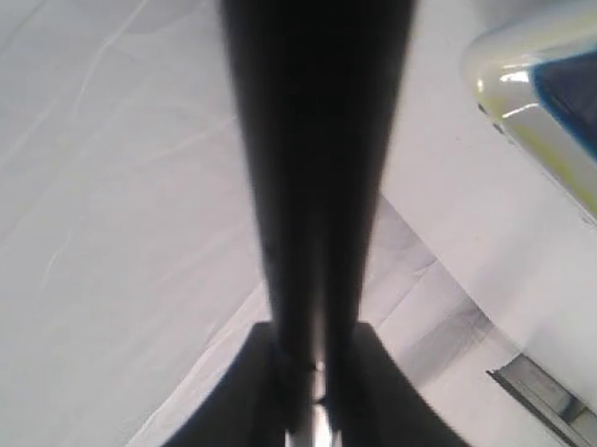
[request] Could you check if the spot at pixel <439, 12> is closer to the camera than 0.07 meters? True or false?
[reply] false
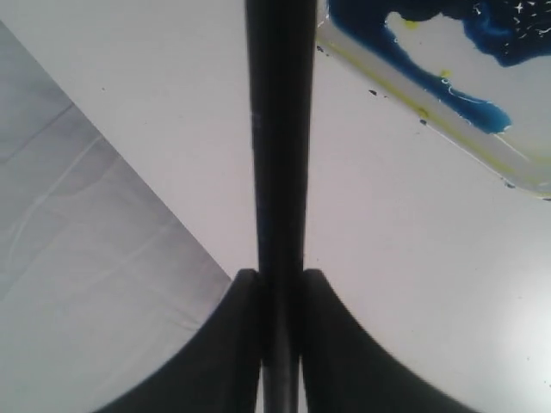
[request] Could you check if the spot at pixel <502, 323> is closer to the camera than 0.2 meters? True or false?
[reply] false
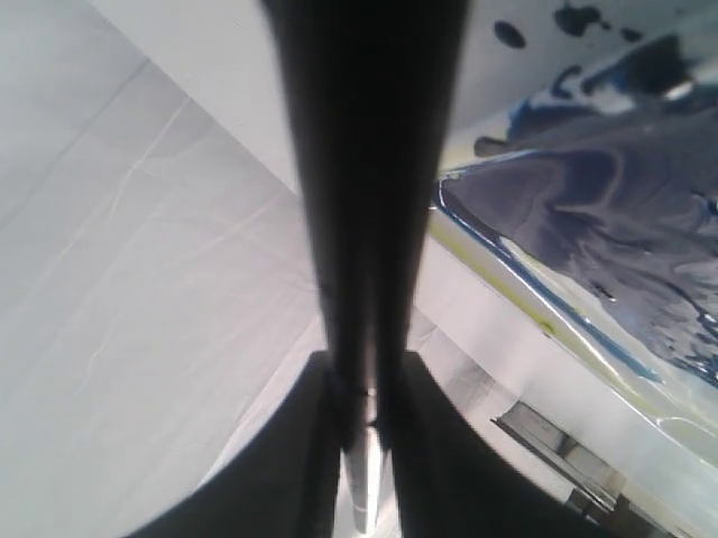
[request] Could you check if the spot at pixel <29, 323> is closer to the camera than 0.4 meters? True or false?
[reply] false
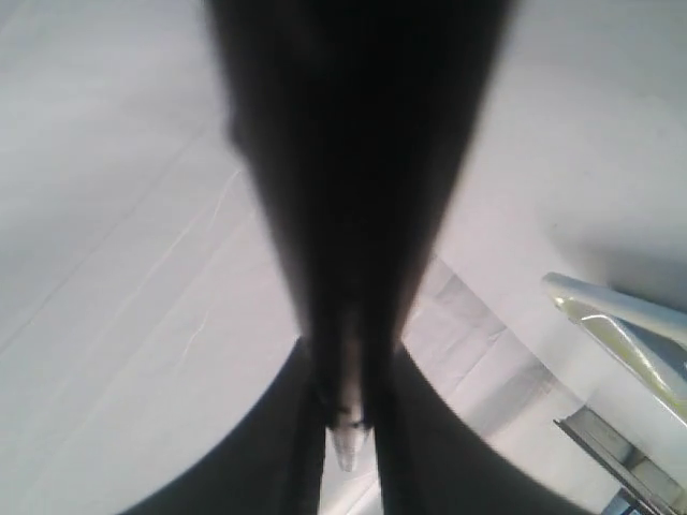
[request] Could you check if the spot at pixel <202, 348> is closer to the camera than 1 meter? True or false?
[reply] true
